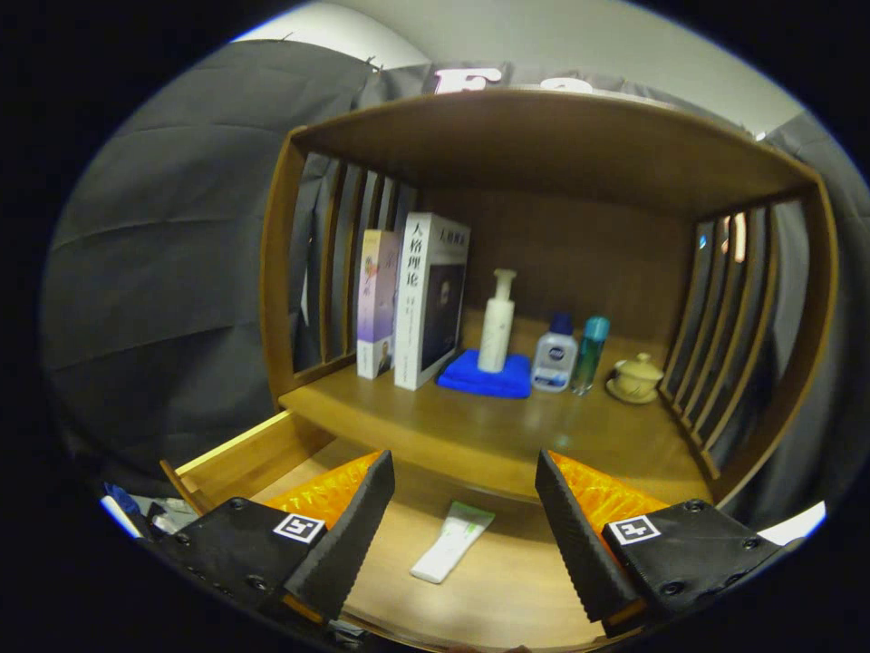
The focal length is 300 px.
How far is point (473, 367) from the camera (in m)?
0.46
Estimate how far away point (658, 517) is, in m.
0.06
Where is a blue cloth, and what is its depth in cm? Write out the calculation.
Position in the image: (497, 384)
Edges: (445, 368), (529, 378)
Span in the image = sqrt((529 - 445)^2 + (378 - 368)^2) = 85 px
Actual span: about 12.5 cm
Depth = focal length * actual span / span in the image = 300 * 12.5 / 85 = 44.1 cm
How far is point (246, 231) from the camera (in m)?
0.61
